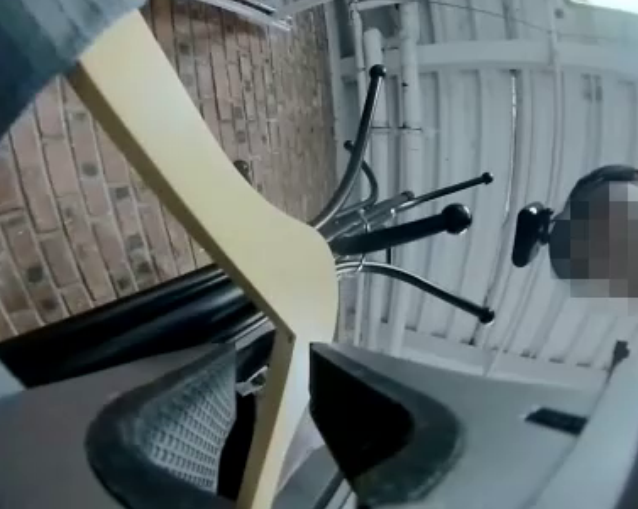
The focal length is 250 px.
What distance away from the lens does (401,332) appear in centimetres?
167.8

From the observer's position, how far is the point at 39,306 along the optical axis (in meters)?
0.336

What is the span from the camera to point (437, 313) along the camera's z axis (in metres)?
1.931

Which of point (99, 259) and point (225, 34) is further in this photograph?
point (225, 34)

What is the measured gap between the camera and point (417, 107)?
1.076 metres

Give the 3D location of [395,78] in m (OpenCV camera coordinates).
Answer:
(0.445, -0.921, 1.184)

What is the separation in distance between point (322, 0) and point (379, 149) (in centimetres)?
76.8

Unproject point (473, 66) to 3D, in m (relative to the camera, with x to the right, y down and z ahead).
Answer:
(0.890, -0.972, 1.110)

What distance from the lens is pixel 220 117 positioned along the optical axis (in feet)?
2.127

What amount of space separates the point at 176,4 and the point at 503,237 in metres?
1.948

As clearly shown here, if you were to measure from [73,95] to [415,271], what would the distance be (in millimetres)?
2010

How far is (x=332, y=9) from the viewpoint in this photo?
3.529ft

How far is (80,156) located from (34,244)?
20.3cm

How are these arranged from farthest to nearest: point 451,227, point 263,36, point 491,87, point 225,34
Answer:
point 491,87 > point 263,36 > point 225,34 > point 451,227

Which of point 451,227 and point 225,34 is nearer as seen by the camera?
point 451,227

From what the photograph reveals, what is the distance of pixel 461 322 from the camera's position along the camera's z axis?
186.0 centimetres

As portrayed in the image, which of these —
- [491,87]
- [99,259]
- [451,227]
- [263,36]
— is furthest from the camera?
[491,87]

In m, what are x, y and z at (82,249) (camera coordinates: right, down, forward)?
(-0.491, 0.005, 0.398)

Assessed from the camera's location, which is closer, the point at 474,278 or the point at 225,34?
the point at 225,34

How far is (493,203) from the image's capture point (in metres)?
1.446

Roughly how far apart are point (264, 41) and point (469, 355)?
2266 millimetres

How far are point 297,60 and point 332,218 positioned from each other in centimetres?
103.1

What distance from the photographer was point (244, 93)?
0.708 metres
